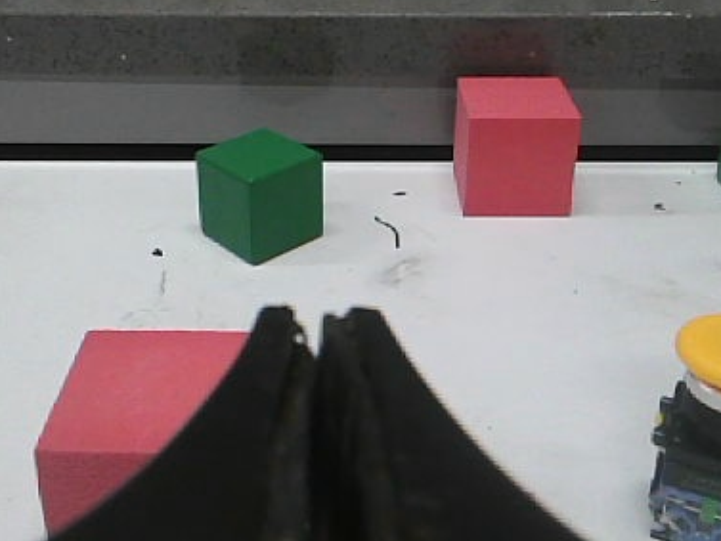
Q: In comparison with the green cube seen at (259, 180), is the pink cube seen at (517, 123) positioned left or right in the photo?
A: right
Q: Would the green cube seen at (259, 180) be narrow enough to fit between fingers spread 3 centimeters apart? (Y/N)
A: N.
